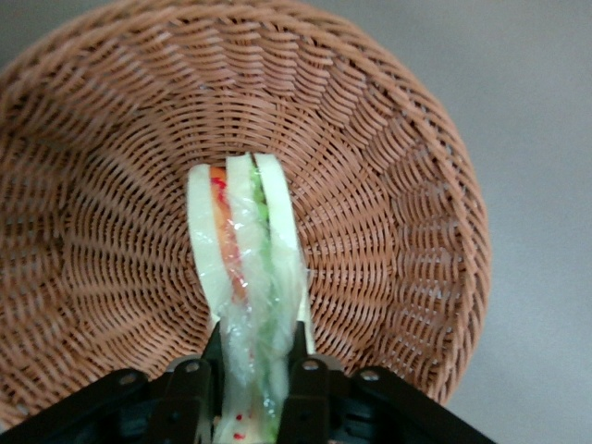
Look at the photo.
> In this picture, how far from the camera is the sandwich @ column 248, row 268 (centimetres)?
Close to 16.5 cm.
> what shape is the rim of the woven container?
Round, roughly circular
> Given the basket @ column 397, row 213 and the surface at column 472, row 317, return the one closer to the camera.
The surface at column 472, row 317 sits closer.
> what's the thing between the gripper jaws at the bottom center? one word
Sandwich
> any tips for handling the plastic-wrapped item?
Grip it gently so the soft bread doesn't get crushed and the filling stays in.
